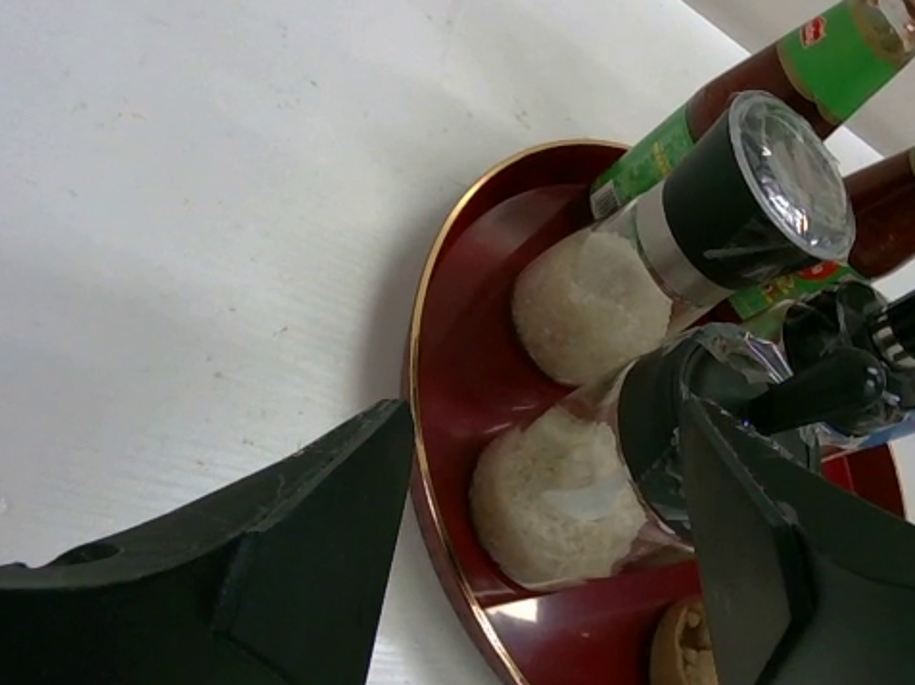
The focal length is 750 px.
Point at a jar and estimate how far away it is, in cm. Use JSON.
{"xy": [754, 206], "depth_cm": 22.6}
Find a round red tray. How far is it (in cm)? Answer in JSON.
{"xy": [570, 649], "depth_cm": 27.4}
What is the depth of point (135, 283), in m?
0.235
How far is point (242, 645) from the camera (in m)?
0.076
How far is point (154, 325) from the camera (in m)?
0.233
